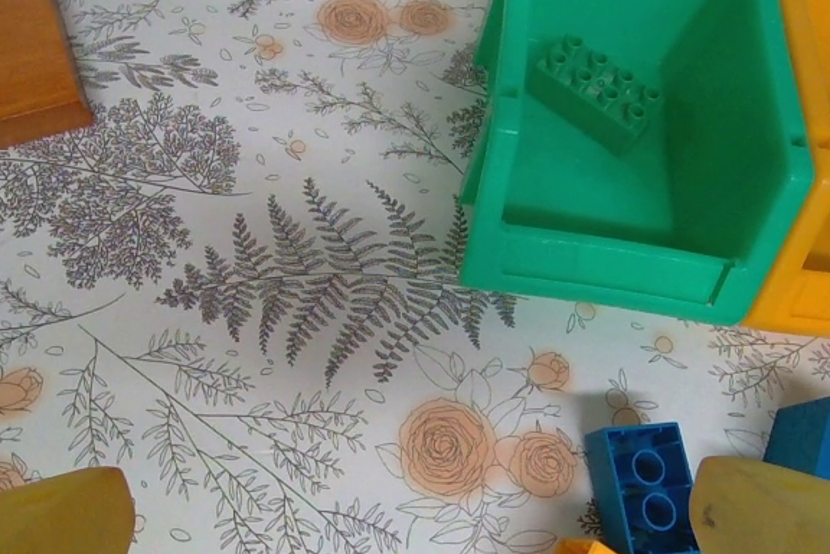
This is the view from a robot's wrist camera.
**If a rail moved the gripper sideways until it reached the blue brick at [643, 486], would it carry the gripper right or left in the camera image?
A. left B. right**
B

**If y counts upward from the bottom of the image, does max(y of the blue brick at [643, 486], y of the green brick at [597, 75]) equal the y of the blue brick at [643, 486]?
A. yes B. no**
B

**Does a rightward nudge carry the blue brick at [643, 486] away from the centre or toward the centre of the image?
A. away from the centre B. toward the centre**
A

